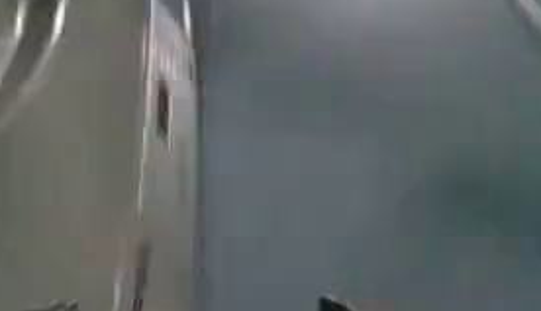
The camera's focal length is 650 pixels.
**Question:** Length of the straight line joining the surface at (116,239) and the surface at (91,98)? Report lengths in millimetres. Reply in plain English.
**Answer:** Looks like 123mm.

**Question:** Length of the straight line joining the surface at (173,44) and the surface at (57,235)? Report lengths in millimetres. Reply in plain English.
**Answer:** Looks like 355mm.

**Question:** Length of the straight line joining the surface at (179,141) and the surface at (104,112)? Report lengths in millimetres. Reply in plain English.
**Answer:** Looks like 151mm.

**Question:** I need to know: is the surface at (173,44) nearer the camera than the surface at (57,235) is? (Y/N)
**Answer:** N

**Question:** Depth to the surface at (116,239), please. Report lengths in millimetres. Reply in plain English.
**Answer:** The surface at (116,239) sits about 537mm away.

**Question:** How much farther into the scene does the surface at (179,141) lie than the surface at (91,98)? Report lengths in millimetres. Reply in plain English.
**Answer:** Looks like 161mm.

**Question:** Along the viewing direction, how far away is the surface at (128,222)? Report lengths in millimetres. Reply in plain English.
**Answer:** Its depth is about 563mm.

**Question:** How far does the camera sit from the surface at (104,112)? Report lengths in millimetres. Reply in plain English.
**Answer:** About 564mm.

